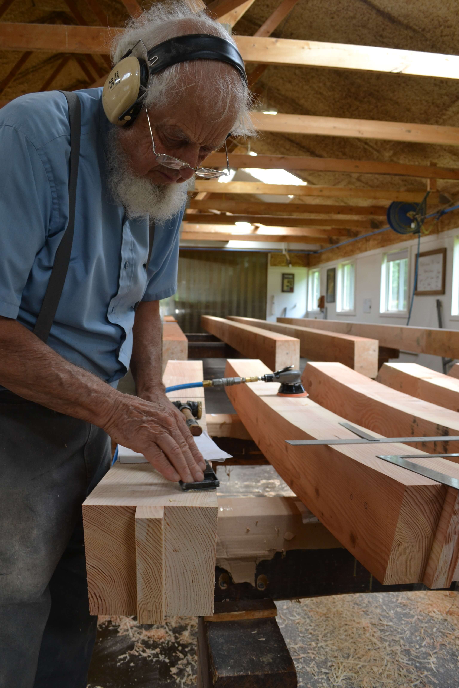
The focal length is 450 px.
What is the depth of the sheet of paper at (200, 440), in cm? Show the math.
Opposite edges: (117, 458), (230, 455)
Actual size ≈ 27.4 cm
Size in pixels = √((230 − 117)² + (458 − 455)²) = 113 px
Distance from the camera = focal length × actual size ÷ size in pixels = 450 × 27.4 ÷ 113 = 109.1 cm
